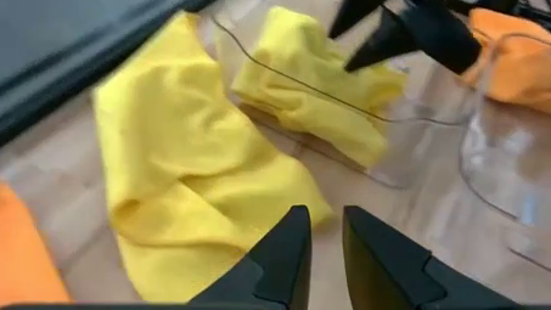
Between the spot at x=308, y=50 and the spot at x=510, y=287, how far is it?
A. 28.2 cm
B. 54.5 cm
A. 28.2 cm
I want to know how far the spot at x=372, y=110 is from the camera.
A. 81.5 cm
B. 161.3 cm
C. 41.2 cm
C. 41.2 cm
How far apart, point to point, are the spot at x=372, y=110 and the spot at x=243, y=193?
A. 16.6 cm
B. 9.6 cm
A. 16.6 cm
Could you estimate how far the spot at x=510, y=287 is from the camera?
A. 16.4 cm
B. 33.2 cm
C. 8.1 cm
B. 33.2 cm
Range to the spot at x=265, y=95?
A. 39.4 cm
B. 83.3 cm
A. 39.4 cm
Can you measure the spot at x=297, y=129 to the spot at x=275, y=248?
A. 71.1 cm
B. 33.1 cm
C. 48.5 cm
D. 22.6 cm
B. 33.1 cm
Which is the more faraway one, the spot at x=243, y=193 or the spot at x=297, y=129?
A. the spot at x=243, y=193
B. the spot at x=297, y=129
B. the spot at x=297, y=129
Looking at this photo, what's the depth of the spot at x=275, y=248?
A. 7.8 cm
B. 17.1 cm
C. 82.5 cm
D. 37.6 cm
A. 7.8 cm
